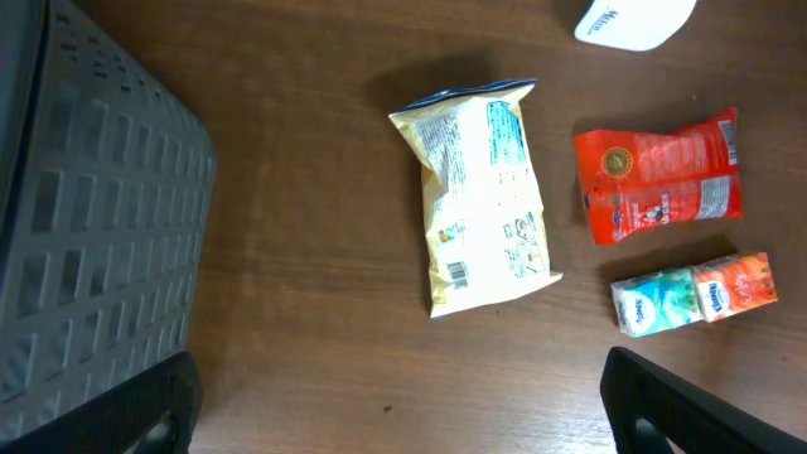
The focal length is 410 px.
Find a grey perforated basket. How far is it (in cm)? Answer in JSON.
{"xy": [107, 157], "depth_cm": 21.3}
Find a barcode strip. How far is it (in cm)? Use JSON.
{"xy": [726, 128], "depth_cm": 39.6}
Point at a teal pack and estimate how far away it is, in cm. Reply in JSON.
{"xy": [653, 296], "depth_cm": 39.7}
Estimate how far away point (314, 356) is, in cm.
41.4
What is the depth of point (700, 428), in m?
0.07
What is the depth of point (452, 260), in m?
0.39
